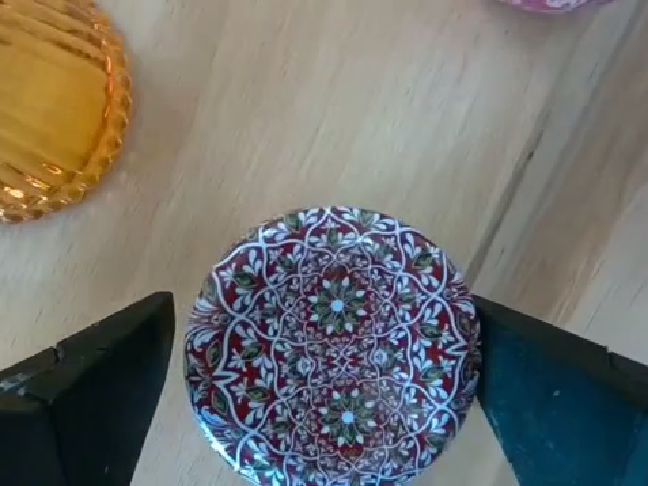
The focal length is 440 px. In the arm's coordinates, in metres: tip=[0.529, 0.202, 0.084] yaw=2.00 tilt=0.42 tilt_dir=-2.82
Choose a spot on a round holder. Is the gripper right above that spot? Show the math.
Round holder: at (334, 356)
Spot straight below the gripper: (316, 323)
Error right in the picture ≈ 0.001 m
Error up in the picture ≈ -0.004 m
Picture right, in the arm's axes = (cos(yaw), sin(yaw)) = (cos(2.00), sin(2.00)) = (-0.416, 0.909)
Picture up, in the arm's axes = (-sin(yaw), cos(yaw)) = (-0.909, -0.416)
Move = error right * picture right + error up * picture up = 0.001 * (-0.416, 0.909) + (-0.004) * (-0.909, -0.416) = (0.003, 0.003) m
New position = tip + move = (0.529, 0.202) + (0.003, 0.003) = (0.532, 0.205) m
Distance to move = sqrt(0.003^2 + 0.003^2) = 0.004 m
Lined up (within 0.02 m)? 0.004 < 0.02, so yes
